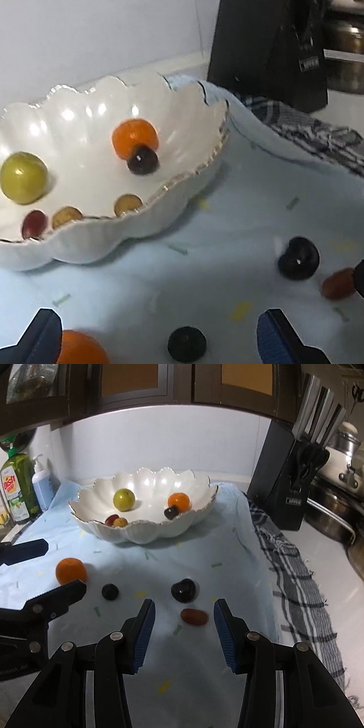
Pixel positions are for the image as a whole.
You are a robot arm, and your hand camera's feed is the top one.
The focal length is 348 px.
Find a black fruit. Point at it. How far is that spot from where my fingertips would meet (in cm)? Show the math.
Where the fingertips would meet: pixel (158, 314), depth ≈ 13.1 cm
Black fruit: pixel (187, 344), depth ≈ 18.3 cm
Forward = object depth - fingertip depth = 18.3 - 13.1 = 5.2 cm
Right of the fingertips ≈ 1.6 cm
Down from the fingertips ≈ 3.1 cm
Total distance = √(forward² + right² + down²) = √(5.2² + 1.6² + 3.1²) = 6.3 cm
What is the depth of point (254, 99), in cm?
41.6
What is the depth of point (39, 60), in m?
0.377
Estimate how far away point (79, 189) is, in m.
0.322
